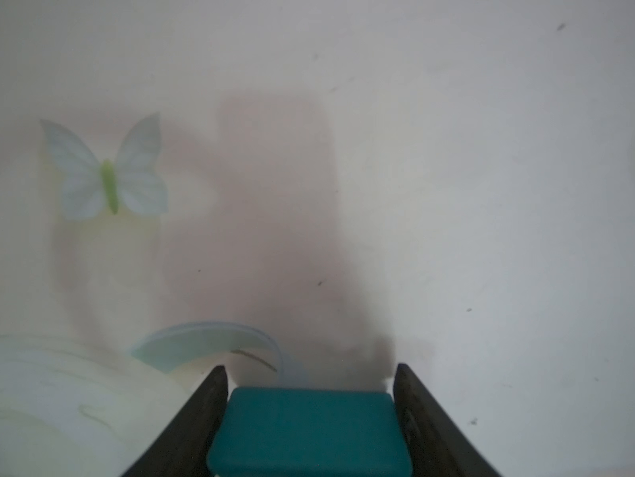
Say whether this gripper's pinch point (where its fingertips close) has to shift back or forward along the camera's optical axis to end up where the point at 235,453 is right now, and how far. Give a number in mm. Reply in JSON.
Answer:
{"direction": "back", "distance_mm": 23}

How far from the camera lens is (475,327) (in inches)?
3.95

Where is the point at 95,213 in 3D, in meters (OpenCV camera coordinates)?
(-0.079, -0.008, 0.093)

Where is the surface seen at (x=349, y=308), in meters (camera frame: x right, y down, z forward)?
(0.012, 0.024, 0.099)

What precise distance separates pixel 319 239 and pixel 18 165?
0.352 feet

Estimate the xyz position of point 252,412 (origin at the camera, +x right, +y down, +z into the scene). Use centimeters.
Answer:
(-2.1, 5.1, 8.6)

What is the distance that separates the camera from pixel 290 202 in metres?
0.092

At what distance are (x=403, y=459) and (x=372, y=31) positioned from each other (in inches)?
4.60

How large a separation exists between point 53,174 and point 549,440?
208 mm

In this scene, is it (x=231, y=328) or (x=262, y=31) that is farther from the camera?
(x=231, y=328)

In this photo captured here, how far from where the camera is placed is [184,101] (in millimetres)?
85

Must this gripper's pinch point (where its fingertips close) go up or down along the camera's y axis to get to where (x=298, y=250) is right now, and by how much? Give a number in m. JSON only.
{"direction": "up", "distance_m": 0.044}

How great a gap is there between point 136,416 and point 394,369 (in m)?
0.106

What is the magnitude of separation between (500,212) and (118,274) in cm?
13.7

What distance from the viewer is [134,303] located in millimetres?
100

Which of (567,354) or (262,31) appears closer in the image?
(262,31)

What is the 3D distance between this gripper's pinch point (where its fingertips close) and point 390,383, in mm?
31

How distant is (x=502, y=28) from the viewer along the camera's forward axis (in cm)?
8.0

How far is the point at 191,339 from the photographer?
10.3cm

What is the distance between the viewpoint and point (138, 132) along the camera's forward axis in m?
0.088

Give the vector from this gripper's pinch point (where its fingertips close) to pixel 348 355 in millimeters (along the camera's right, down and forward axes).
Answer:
(13, -6, 7)

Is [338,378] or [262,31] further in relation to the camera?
[338,378]

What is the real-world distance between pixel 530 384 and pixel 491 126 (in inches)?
3.61

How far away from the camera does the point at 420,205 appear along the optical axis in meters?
0.091

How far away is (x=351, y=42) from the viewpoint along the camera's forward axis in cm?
8.2
